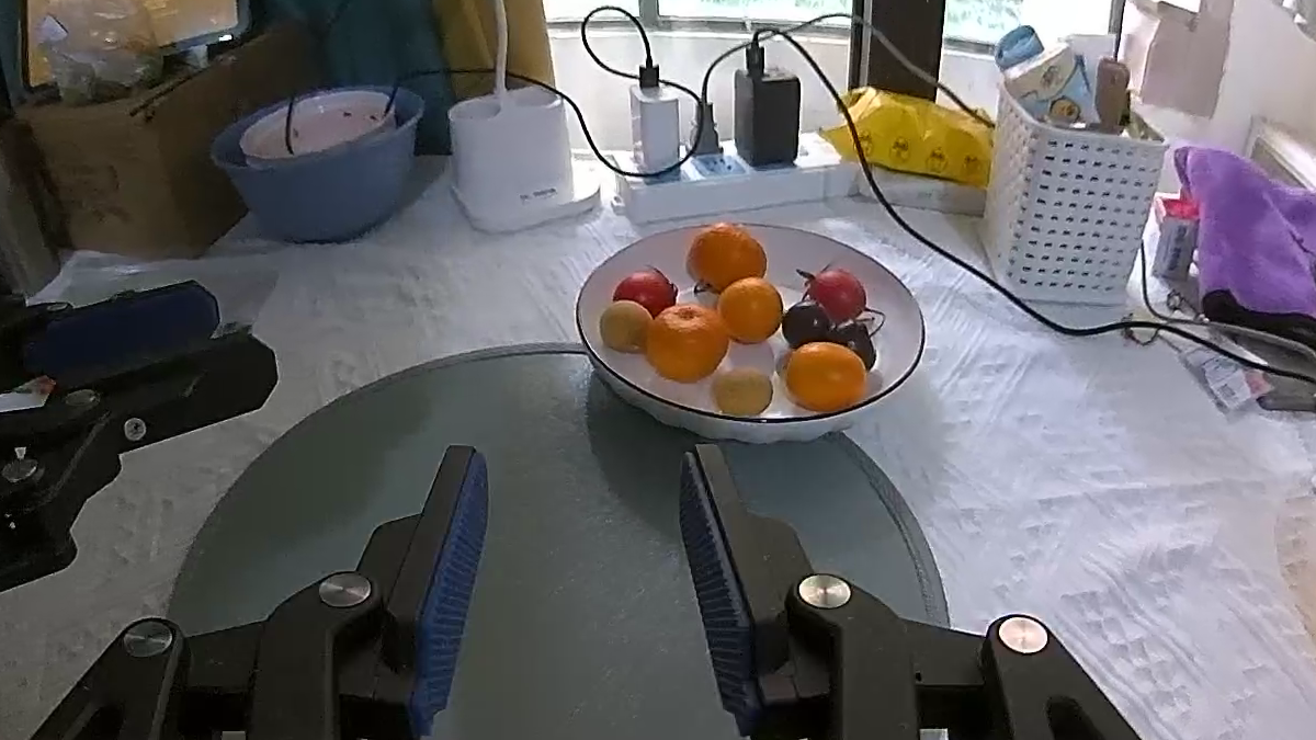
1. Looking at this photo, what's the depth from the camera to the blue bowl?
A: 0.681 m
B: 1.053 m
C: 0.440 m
C
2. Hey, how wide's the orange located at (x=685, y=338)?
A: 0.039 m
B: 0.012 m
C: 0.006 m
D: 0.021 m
A
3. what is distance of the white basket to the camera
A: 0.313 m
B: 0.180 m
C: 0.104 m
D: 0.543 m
A
